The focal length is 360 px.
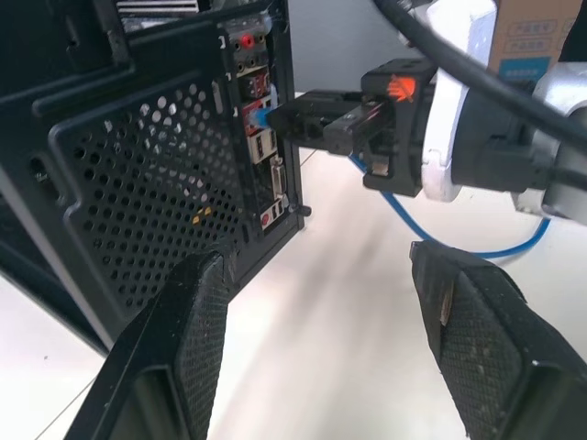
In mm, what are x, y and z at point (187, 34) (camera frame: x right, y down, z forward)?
(-53, -95, 180)

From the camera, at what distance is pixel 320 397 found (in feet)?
0.697

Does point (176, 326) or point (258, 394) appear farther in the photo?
point (258, 394)

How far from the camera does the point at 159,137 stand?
0.601ft

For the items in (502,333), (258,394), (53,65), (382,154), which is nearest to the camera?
(502,333)

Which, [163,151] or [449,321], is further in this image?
[163,151]

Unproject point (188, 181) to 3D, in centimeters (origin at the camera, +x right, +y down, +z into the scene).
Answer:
(-6.0, -2.4, 20.8)

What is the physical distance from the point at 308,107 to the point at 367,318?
150mm

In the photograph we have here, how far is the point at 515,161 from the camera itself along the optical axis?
0.438ft

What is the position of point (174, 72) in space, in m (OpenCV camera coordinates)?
(-0.059, -0.075, 0.179)

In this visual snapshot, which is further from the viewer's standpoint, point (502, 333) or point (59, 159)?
point (59, 159)

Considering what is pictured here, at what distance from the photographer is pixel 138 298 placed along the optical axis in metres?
0.201

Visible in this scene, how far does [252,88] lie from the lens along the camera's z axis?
232 millimetres

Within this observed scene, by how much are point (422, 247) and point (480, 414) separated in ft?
0.139

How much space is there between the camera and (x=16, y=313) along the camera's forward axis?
283 mm

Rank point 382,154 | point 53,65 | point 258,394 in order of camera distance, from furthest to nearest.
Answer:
point 258,394
point 382,154
point 53,65

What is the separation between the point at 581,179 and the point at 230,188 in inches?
7.24

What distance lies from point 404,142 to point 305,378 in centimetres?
15.2

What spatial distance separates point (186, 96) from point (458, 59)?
0.137 metres

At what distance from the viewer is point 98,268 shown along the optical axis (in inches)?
6.86

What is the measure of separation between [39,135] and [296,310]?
0.628 ft

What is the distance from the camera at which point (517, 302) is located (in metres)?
0.065

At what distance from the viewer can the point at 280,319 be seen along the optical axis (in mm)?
260
